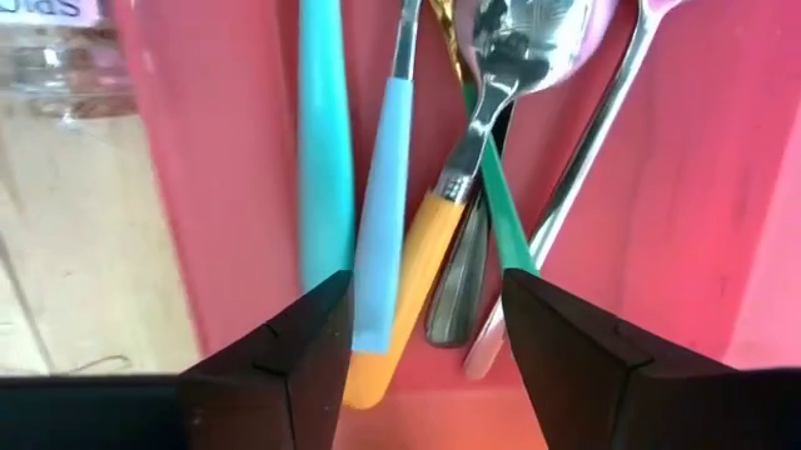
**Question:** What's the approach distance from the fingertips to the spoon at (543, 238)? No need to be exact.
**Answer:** 4cm

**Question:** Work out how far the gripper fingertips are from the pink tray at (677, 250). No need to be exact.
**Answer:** 10cm

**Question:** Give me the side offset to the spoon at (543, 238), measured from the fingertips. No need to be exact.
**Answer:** right 4cm

